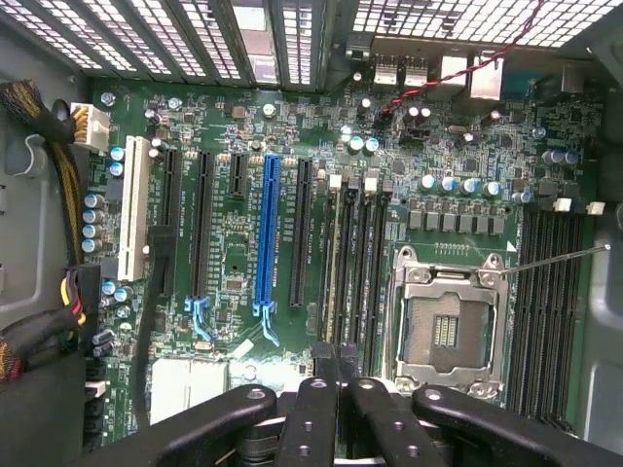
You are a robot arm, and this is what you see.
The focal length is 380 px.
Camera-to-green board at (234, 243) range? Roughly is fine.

241 mm

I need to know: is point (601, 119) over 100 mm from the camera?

yes

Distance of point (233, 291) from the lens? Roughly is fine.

242 mm

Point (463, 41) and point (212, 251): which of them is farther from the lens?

point (212, 251)

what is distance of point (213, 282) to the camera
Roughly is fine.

242 mm

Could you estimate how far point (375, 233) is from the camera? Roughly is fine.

239 mm

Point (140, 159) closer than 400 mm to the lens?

yes

